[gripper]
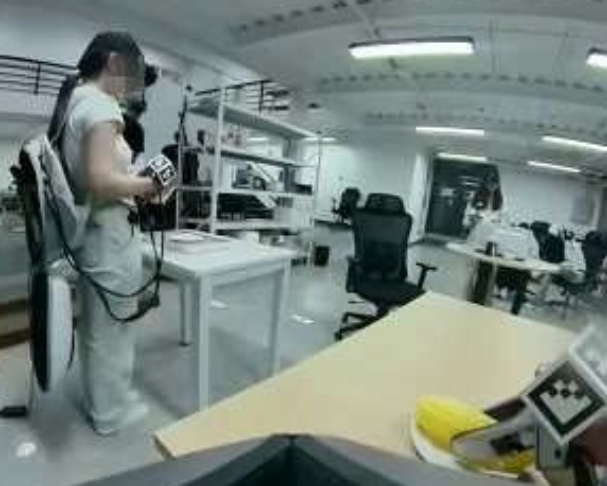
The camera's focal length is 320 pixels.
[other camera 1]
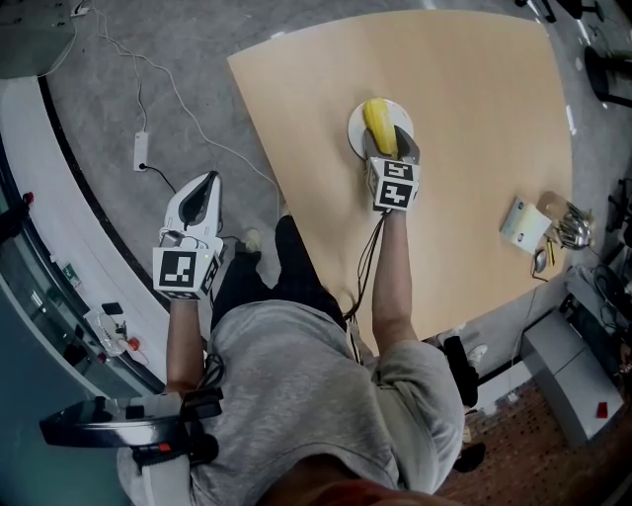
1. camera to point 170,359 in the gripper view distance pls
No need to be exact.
About 1.8 metres
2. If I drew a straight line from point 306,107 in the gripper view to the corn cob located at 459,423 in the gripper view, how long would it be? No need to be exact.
About 5.1 metres
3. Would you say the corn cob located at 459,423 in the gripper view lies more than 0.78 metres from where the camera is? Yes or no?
No
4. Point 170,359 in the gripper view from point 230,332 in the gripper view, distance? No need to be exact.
About 0.6 metres
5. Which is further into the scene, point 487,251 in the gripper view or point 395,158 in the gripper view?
Point 395,158 in the gripper view
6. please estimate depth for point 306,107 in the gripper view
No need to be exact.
About 4.8 metres
